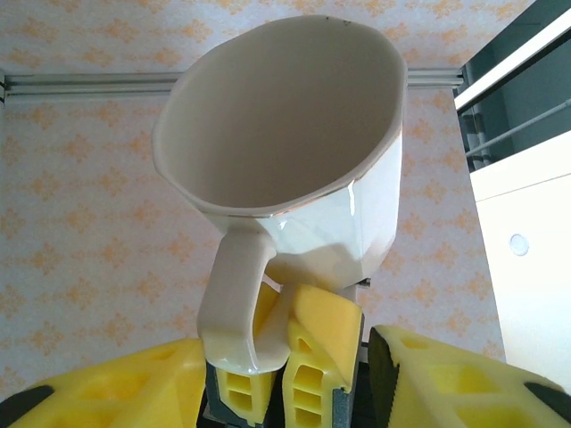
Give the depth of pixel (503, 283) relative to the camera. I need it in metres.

2.183 metres

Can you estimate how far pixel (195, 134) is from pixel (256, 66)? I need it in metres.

0.036 metres

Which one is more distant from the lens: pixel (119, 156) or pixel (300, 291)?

Pixel (119, 156)

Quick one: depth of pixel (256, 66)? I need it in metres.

0.138 metres

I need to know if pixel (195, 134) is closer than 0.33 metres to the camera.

Yes

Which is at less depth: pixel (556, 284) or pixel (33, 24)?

Pixel (33, 24)

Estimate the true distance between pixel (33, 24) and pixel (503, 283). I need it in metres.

2.531 metres

